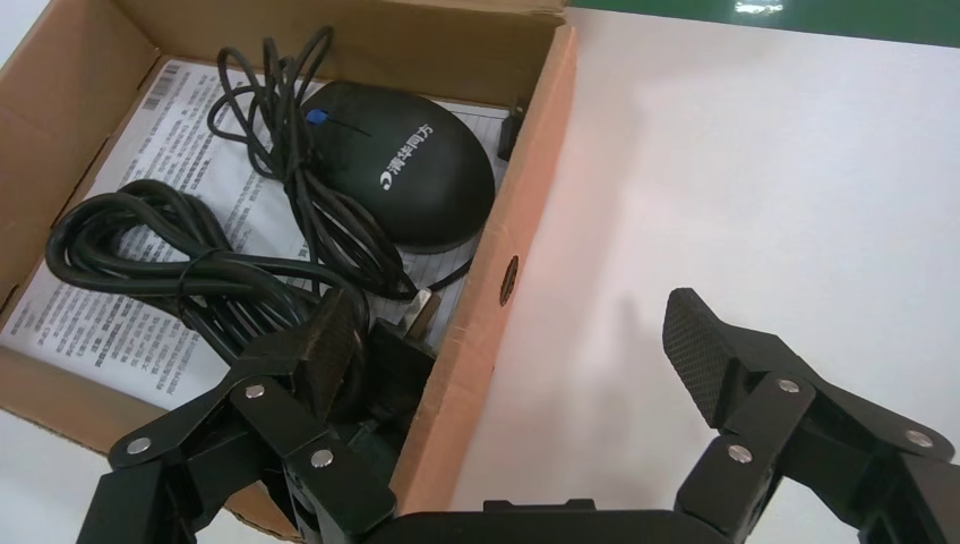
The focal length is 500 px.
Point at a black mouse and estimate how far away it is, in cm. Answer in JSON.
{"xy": [401, 152], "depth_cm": 18.4}
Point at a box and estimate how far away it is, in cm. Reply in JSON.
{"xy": [478, 51], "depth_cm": 19.2}
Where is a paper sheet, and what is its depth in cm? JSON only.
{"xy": [94, 333], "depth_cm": 22.4}
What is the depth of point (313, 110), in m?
0.199
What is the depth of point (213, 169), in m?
0.238
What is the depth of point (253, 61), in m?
0.245
